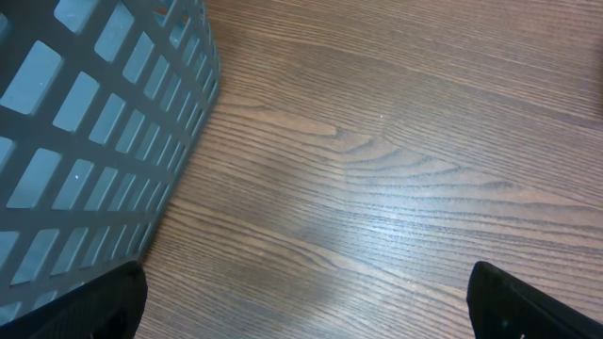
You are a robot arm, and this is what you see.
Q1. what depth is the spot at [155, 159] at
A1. I'd estimate 225 mm.

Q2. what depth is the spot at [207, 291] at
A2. I'd estimate 295 mm.

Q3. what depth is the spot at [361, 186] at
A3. I'd estimate 312 mm.

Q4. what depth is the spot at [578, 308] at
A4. I'd estimate 288 mm.

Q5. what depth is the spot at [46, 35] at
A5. I'd estimate 109 mm.

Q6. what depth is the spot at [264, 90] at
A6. I'd estimate 332 mm.

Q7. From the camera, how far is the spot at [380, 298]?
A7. It's roughly 292 mm from the lens.

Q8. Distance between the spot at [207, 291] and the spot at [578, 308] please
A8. Straight line: 354 mm.

